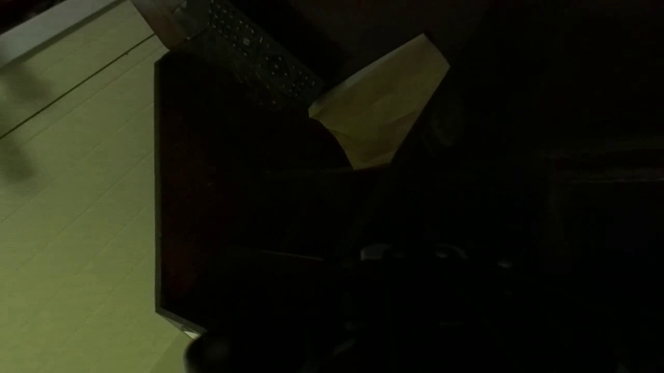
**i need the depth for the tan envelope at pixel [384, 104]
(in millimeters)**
379

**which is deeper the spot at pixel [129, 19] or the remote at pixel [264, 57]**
spot at pixel [129, 19]

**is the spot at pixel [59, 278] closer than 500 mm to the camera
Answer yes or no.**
no

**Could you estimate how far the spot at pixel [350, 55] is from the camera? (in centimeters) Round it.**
36

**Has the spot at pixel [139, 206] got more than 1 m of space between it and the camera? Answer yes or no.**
no

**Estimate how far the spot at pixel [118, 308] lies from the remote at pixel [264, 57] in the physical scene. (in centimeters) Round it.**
69

